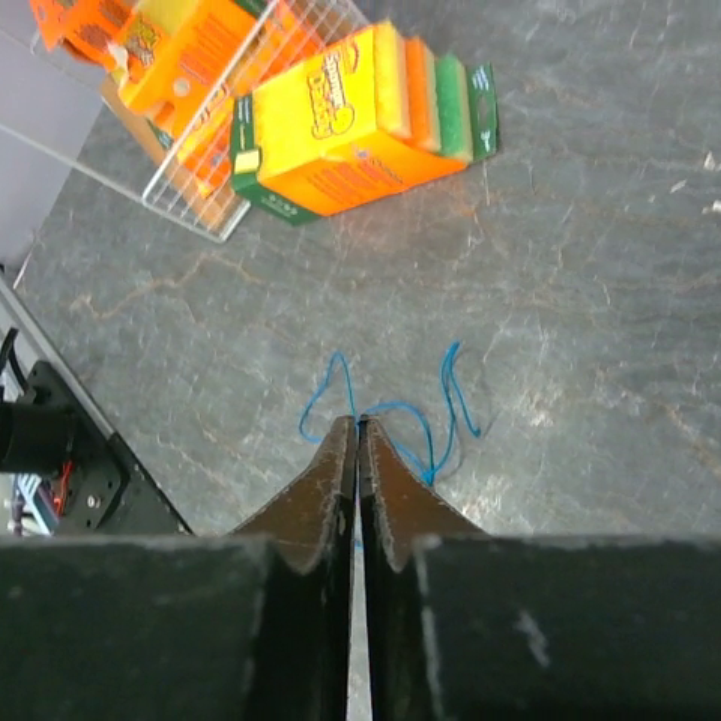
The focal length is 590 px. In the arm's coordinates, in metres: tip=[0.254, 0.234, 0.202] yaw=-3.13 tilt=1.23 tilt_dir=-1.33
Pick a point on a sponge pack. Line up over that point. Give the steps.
Sponge pack: pixel (374, 119)
Spot straight below the gripper: (555, 480)
Offset right in the image ≈ -0.060 m
Offset up in the image ≈ 0.197 m
Image right, in the arm's axes = (cos(yaw), sin(yaw)) = (cos(-3.13), sin(-3.13)) = (-1.000, -0.012)
Image up, in the arm's axes = (-sin(yaw), cos(yaw)) = (0.012, -1.000)
Move = offset right · image right + offset up · image up = -0.060 · (-1.000, -0.012) + 0.197 · (0.012, -1.000) = (0.062, -0.196) m
New position = tip + move = (0.254, 0.234) + (0.062, -0.196) = (0.316, 0.038) m
Length of the move = √(0.062² + (-0.196)²) = 0.206 m
Lined up before the move (within 0.02 m)? 0.206 ≥ 0.02, so no
